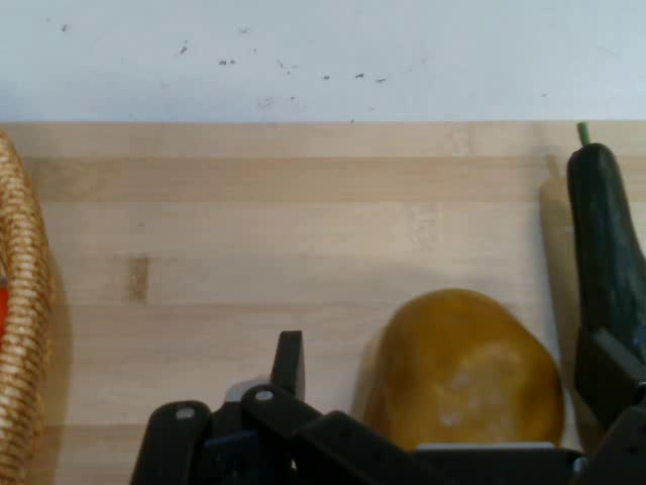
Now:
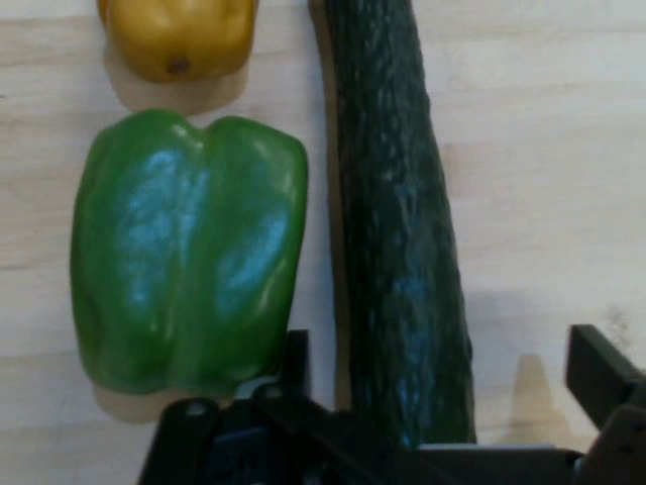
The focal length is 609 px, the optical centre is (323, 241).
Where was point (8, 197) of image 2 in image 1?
out of view
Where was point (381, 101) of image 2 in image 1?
out of view
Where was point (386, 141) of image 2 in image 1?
out of view
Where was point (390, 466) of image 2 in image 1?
on the gripper
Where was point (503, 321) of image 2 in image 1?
out of view
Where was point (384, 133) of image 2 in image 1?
out of view
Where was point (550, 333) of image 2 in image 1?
out of view
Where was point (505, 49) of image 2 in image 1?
out of view
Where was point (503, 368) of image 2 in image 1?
out of view
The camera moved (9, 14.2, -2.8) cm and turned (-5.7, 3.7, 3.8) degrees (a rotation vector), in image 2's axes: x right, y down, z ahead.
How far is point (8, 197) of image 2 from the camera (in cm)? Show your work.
Match in image 1: out of view, so can't triangulate
Depth by eye ≈ 23.2 cm
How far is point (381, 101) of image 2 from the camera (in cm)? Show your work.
Match in image 1: out of view, so can't triangulate
Depth by eye ≈ 21.4 cm
